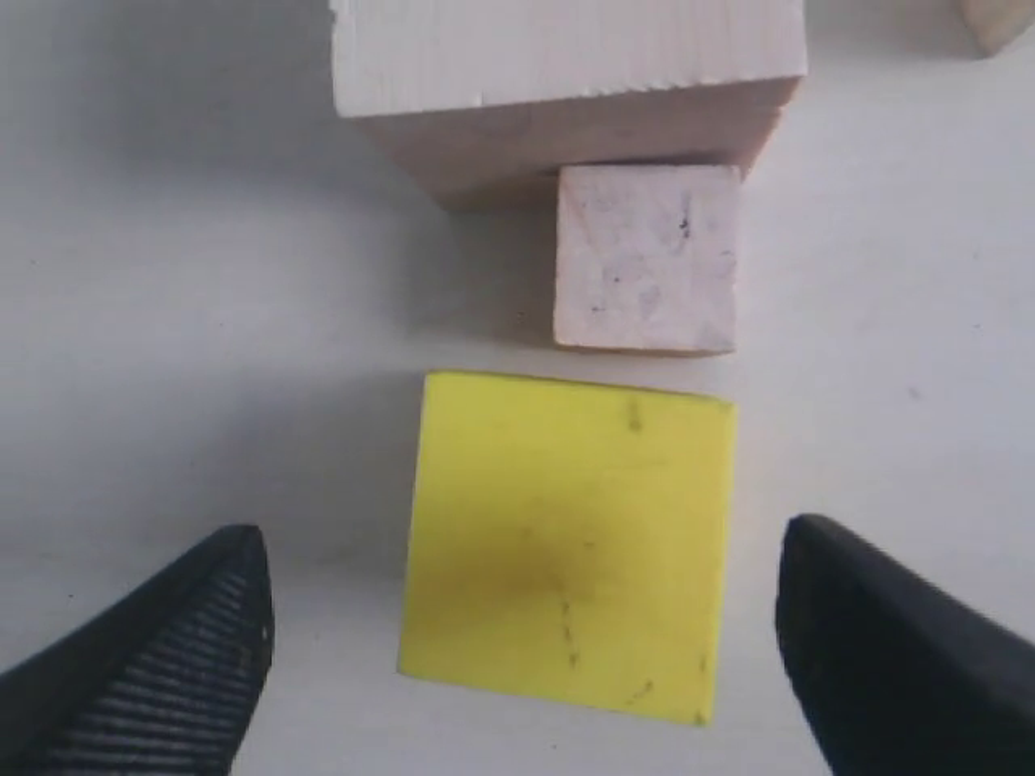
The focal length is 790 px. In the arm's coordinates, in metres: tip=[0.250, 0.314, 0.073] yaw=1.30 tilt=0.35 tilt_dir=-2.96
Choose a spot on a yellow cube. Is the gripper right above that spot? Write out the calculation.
Yellow cube: at (573, 500)
Spot straight below the gripper: (546, 525)
Error right in the image ≈ 0.005 m
Error up in the image ≈ 0.005 m
Image right, in the arm's axes = (cos(yaw), sin(yaw)) = (cos(1.30), sin(1.30)) = (0.267, 0.964)
Image up, in the arm's axes = (-sin(yaw), cos(yaw)) = (-0.964, 0.267)
Move = error right × image right + error up × image up = 0.005 × (0.267, 0.964) + 0.005 × (-0.964, 0.267) = (-0.003, 0.006) m
New position = tip + move = (0.250, 0.314) + (-0.003, 0.006) = (0.247, 0.320) m
Length of the move = √((-0.003)² + 0.006²) = 0.007 m
Lined up (within 0.02 m)? 0.007 < 0.02, so yes
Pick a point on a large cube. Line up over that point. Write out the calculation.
Large cube: at (487, 96)
Spot straight below the gripper: (546, 525)
Error right in the image ≈ -0.011 m
Error up in the image ≈ 0.078 m
Image right, in the arm's axes = (cos(yaw), sin(yaw)) = (cos(1.30), sin(1.30)) = (0.267, 0.964)
Image up, in the arm's axes = (-sin(yaw), cos(yaw)) = (-0.964, 0.267)
Move = error right × image right + error up × image up = -0.011 × (0.267, 0.964) + 0.078 × (-0.964, 0.267) = (-0.078, 0.010) m
New position = tip + move = (0.250, 0.314) + (-0.078, 0.010) = (0.172, 0.324) m
Length of the move = √((-0.078)² + 0.010²) = 0.079 m
Lined up already (within 0.02 m)? 0.079 ≥ 0.02, so no
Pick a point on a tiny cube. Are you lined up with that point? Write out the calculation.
Tiny cube: at (644, 233)
Spot straight below the gripper: (546, 525)
Error right in the image ≈ 0.017 m
Error up in the image ≈ 0.059 m
Image right, in the arm's axes = (cos(yaw), sin(yaw)) = (cos(1.30), sin(1.30)) = (0.267, 0.964)
Image up, in the arm's axes = (-sin(yaw), cos(yaw)) = (-0.964, 0.267)
Move = error right × image right + error up × image up = 0.017 × (0.267, 0.964) + 0.059 × (-0.964, 0.267) = (-0.052, 0.032) m
New position = tip + move = (0.250, 0.314) + (-0.052, 0.032) = (0.198, 0.346) m
Length of the move = √((-0.052)² + 0.032²) = 0.061 m
Lined up (within 0.02 m)? 0.061 ≥ 0.02, so no
